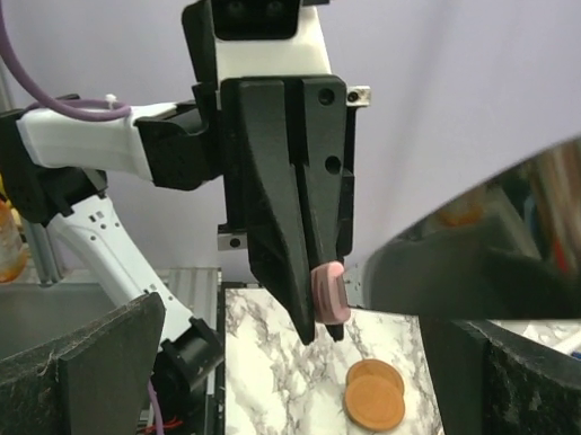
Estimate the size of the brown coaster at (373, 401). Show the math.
Real size: about 9.0 cm
Edge pixels: (344, 403), (404, 403)
Size in the image = 404 - 344 = 60 px
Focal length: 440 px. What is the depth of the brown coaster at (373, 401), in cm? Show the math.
Depth = focal length * real size / size in the image = 440 * 9.0 / 60 = 66.0 cm
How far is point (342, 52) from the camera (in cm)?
63.8
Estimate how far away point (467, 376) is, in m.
0.104
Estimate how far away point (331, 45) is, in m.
0.631
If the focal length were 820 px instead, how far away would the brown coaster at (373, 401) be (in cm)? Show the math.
Depth = focal length * real size / size in the image = 820 * 9.0 / 60 = 123.0 cm
